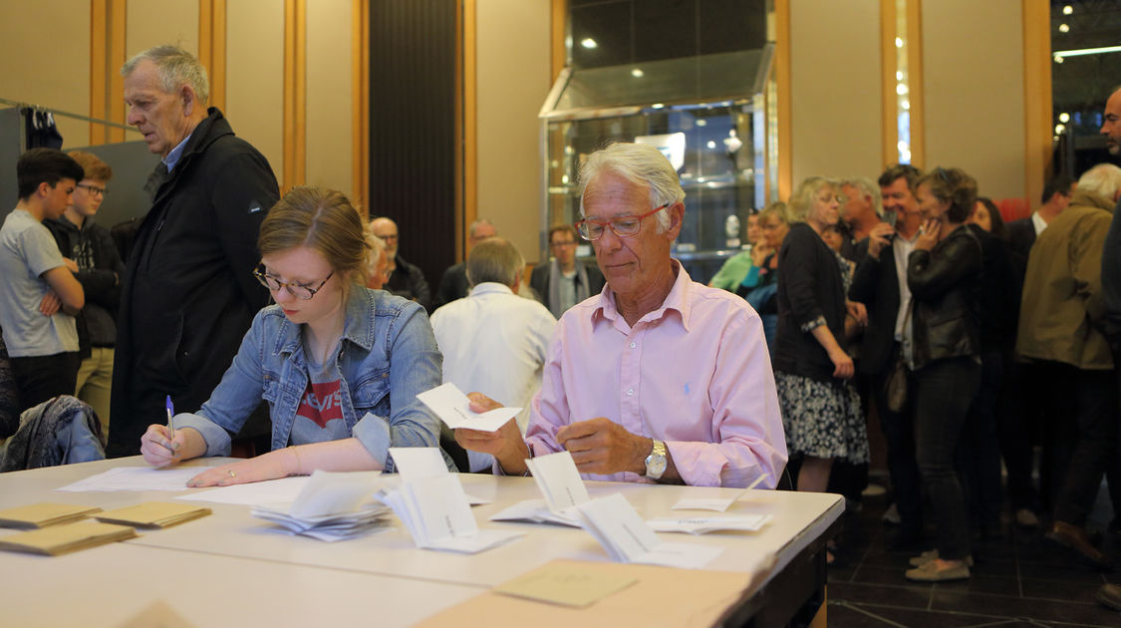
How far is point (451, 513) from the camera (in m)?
1.33
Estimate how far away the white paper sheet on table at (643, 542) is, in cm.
120.9
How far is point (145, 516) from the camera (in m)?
1.48
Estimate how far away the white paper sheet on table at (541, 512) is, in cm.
145.0
